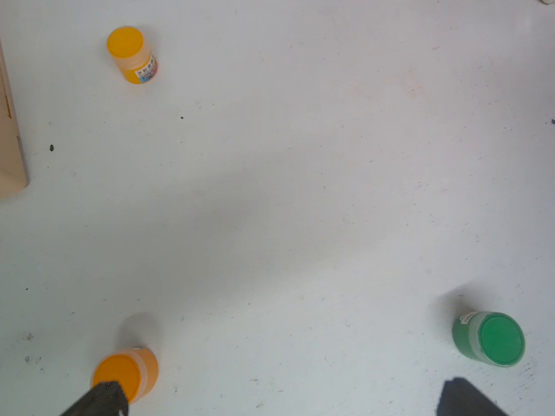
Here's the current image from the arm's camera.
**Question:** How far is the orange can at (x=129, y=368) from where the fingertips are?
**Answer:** Around 16.6 cm, I'd say.

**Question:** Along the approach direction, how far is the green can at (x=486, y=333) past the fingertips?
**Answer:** Still 10.4 cm.

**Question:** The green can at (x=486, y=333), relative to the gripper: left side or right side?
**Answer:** I'd say right.

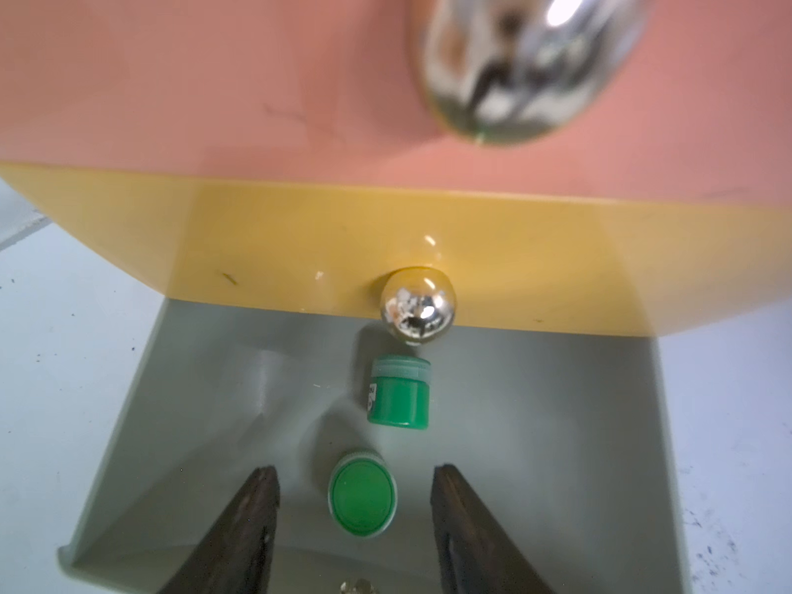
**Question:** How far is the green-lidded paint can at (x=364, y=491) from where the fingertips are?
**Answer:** Around 8.3 cm, I'd say.

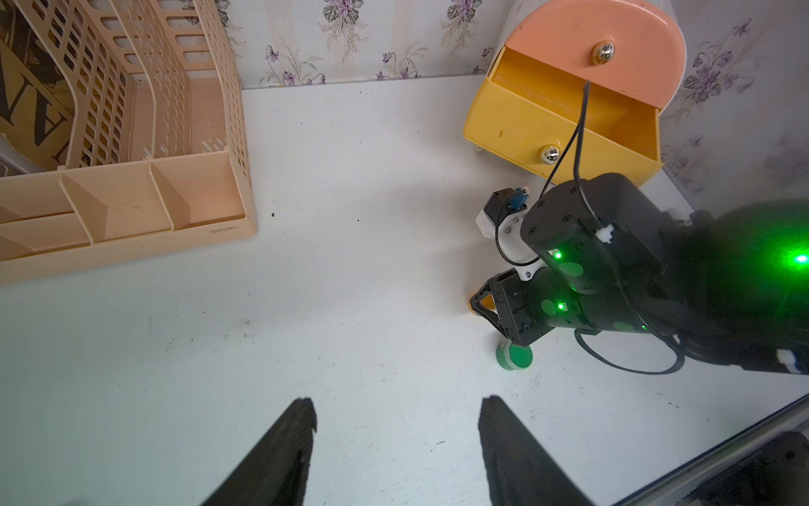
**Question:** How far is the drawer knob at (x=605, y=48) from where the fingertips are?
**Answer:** Around 41.8 cm, I'd say.

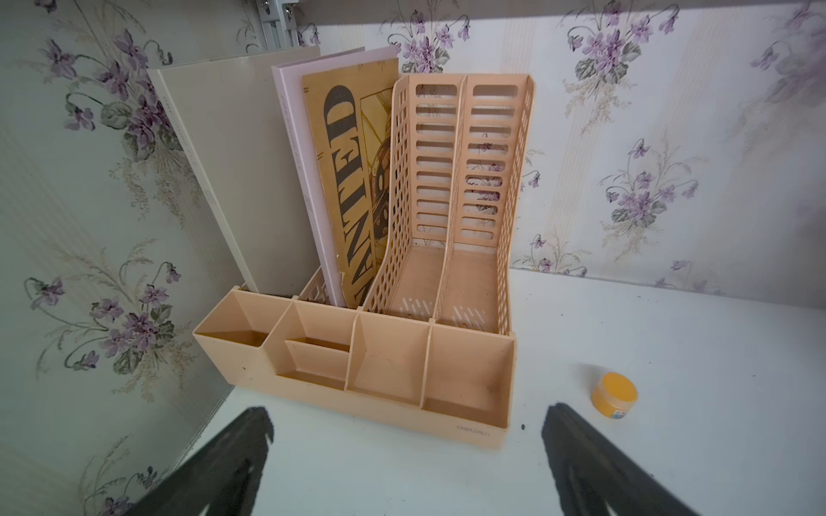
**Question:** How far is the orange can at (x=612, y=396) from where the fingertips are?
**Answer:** Around 30.5 cm, I'd say.

